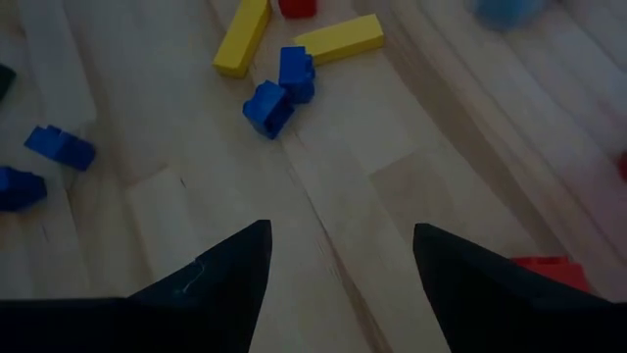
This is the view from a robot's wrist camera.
To check whether a tray fits between them, you run a ruler from the yellow block at pixel <340, 40> toward the red block at pixel <564, 271>. Which way in the picture does it point, right or left?

Right.

Which has fewer pixel columns between it and the image's right edge: the red block at pixel <564, 271> or the yellow block at pixel <340, 40>?

The red block.

